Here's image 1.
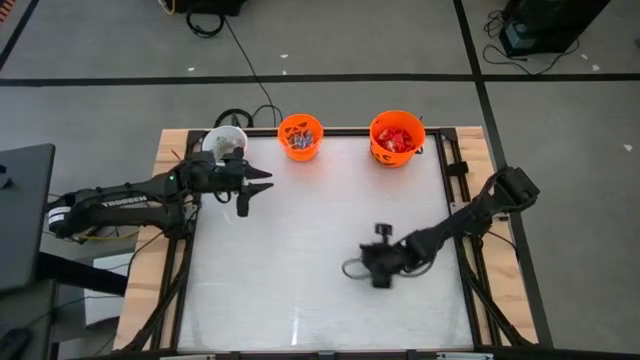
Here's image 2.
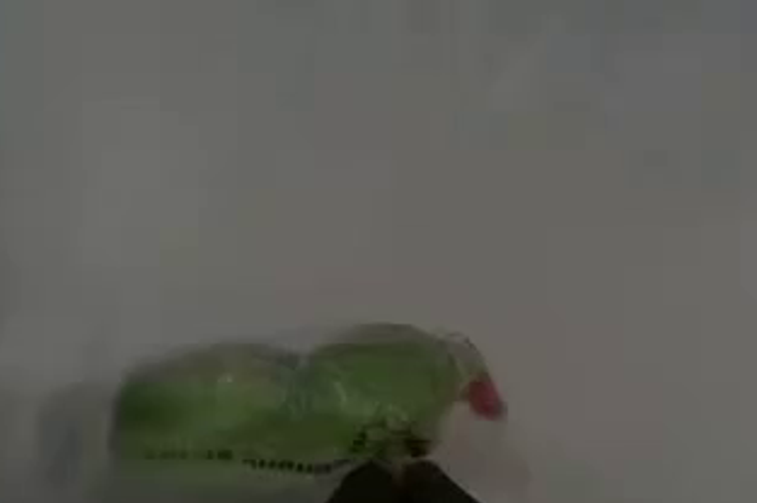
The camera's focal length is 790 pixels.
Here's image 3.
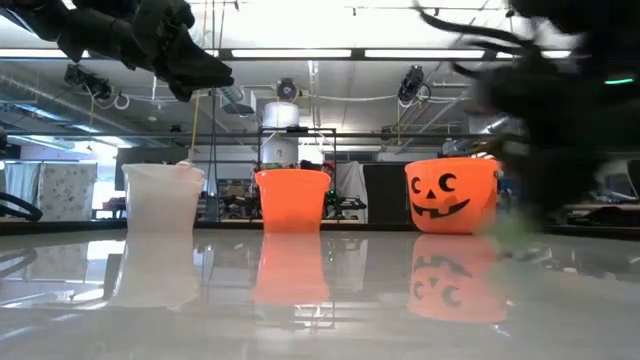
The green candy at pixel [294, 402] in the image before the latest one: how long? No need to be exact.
60mm, roughly.
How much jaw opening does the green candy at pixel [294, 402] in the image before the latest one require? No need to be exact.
Maybe 20mm.
